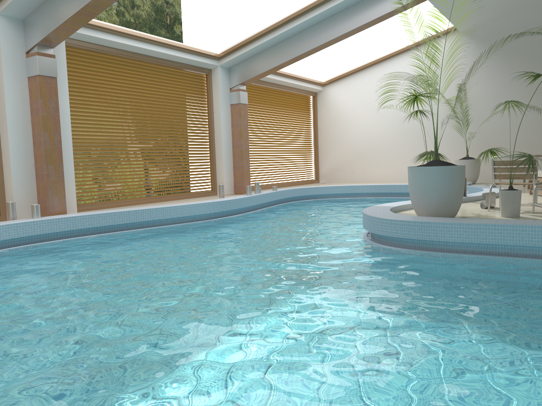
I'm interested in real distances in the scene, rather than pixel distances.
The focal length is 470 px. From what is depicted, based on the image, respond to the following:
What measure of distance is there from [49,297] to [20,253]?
2.48 m

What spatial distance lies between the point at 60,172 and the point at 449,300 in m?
6.22

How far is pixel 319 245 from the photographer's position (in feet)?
18.5

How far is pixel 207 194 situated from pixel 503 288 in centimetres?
823

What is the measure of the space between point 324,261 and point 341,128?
11.1 m

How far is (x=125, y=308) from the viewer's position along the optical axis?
340 cm

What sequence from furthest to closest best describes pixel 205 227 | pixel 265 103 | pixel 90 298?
pixel 265 103 > pixel 205 227 > pixel 90 298

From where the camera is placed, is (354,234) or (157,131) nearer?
(354,234)

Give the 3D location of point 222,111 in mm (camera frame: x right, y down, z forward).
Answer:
(-1150, -2180, 11145)

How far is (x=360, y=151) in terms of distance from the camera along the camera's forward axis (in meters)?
14.9

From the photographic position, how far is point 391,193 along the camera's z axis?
39.8ft

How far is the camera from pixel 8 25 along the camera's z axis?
6.97m

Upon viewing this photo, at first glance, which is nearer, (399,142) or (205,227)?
(205,227)

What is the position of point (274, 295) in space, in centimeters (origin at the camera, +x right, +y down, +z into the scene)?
(3, 71, 360)

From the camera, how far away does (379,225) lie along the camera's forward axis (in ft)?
17.9

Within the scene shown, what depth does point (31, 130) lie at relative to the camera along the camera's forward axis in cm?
728

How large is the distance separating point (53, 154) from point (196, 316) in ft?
17.2

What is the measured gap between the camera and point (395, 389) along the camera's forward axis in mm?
2069

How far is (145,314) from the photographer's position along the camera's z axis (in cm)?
324

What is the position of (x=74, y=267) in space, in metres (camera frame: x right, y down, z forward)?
(-2.04, 0.67, 4.87)

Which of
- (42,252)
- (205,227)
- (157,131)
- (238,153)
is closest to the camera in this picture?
(42,252)

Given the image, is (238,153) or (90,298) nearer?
(90,298)

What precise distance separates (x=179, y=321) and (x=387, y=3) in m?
8.11
